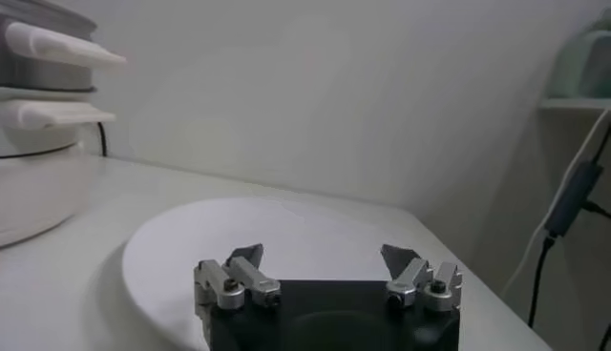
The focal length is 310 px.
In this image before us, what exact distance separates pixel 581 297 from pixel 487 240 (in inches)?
9.33

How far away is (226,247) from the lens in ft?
1.20

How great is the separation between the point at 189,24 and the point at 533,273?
34.93 inches

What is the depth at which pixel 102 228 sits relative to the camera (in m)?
0.36

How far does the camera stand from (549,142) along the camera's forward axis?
0.68 meters

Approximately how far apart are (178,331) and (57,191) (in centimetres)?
23.0

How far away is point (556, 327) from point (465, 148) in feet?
1.61

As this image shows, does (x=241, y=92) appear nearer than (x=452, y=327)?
No

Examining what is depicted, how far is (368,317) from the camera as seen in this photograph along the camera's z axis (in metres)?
0.13

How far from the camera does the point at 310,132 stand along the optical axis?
25.15 inches

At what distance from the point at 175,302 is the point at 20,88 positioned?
225 mm

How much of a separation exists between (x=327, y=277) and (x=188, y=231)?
0.17 m

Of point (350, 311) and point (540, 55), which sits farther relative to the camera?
point (540, 55)

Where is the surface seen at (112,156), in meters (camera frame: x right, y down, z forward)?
(-0.402, -0.041, 0.634)

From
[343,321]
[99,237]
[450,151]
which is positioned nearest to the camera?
[343,321]

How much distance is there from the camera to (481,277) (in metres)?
0.77

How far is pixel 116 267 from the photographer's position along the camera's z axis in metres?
0.30

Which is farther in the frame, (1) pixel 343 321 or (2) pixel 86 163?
(2) pixel 86 163

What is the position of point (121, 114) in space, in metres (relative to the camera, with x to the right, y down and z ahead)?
(-0.368, -0.122, 0.609)

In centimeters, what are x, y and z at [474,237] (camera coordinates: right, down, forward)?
(38.9, 14.4, 73.2)

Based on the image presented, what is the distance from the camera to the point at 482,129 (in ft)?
2.16

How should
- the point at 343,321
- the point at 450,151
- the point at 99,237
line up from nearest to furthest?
the point at 343,321 < the point at 99,237 < the point at 450,151

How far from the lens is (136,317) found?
244mm
